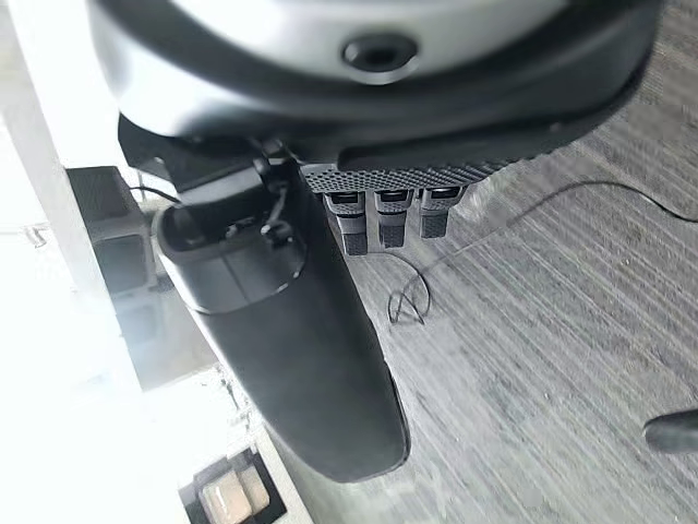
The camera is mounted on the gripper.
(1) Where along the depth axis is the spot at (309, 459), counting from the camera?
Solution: 9.3 centimetres, roughly.
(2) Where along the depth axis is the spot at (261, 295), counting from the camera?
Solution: 6.8 centimetres, roughly.
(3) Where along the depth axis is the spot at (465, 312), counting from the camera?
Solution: 81.4 centimetres, roughly.
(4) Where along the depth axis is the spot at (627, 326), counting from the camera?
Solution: 57.5 centimetres, roughly.
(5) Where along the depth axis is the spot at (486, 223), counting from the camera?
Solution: 71.5 centimetres, roughly.
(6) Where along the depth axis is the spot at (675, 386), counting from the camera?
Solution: 54.3 centimetres, roughly.
